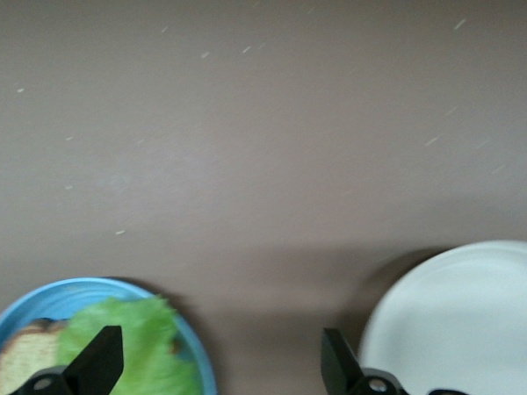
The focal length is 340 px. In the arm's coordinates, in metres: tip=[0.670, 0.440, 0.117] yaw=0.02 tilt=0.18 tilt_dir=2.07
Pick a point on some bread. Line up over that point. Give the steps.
Bread: pixel (28, 353)
Going straight down, the gripper lands at: (246, 289)
Error right in the image: about -0.173 m
Error up in the image: about -0.047 m
Image right, in the arm's axes = (cos(yaw), sin(yaw)) = (cos(0.02), sin(0.02)) = (1.000, 0.020)
Image up, in the arm's axes = (-sin(yaw), cos(yaw)) = (-0.020, 1.000)
Move = error right * image right + error up * image up = -0.173 * (1.000, 0.020) + (-0.047) * (-0.020, 1.000) = (-0.172, -0.050) m
Goal = tip + move = (0.670, 0.440) + (-0.172, -0.050) = (0.498, 0.390) m
Length of the move = sqrt((-0.172)^2 + (-0.050)^2) = 0.179 m
Lined up before the move (within 0.02 m)? 0.179 >= 0.02, so no
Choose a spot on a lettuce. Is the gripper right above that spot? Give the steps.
Lettuce: pixel (156, 388)
Going straight down, the gripper lands at: (246, 289)
Error right in the image: about -0.065 m
Error up in the image: about -0.069 m
Image right, in the arm's axes = (cos(yaw), sin(yaw)) = (cos(0.02), sin(0.02)) = (1.000, 0.020)
Image up, in the arm's axes = (-sin(yaw), cos(yaw)) = (-0.020, 1.000)
Move = error right * image right + error up * image up = -0.065 * (1.000, 0.020) + (-0.069) * (-0.020, 1.000) = (-0.064, -0.070) m
Goal = tip + move = (0.670, 0.440) + (-0.064, -0.070) = (0.606, 0.370) m
Length of the move = sqrt((-0.064)^2 + (-0.070)^2) = 0.095 m
Lined up (within 0.02 m)? 0.095 >= 0.02, so no
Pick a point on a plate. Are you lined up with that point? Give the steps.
Plate: pixel (448, 328)
Going straight down, the gripper lands at: (246, 289)
Error right in the image: about 0.158 m
Error up in the image: about -0.029 m
Image right, in the arm's axes = (cos(yaw), sin(yaw)) = (cos(0.02), sin(0.02)) = (1.000, 0.020)
Image up, in the arm's axes = (-sin(yaw), cos(yaw)) = (-0.020, 1.000)
Move = error right * image right + error up * image up = 0.158 * (1.000, 0.020) + (-0.029) * (-0.020, 1.000) = (0.159, -0.026) m
Goal = tip + move = (0.670, 0.440) + (0.159, -0.026) = (0.829, 0.414) m
Length of the move = sqrt(0.159^2 + (-0.026)^2) = 0.161 m
Lined up (within 0.02 m)? 0.161 >= 0.02, so no
